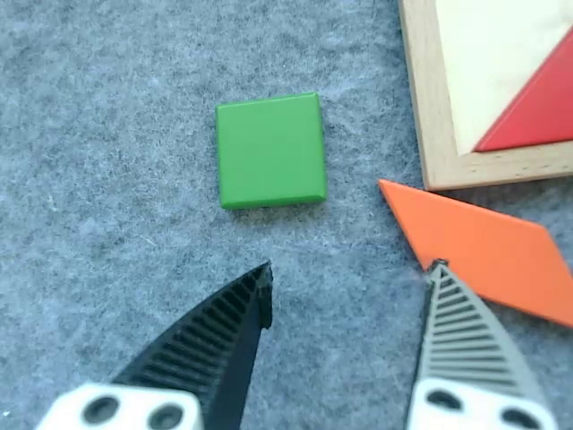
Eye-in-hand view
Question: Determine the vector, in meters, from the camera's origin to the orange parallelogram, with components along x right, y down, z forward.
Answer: (0.058, 0.012, 0.117)

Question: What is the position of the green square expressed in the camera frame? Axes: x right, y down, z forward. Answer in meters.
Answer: (-0.005, -0.021, 0.129)

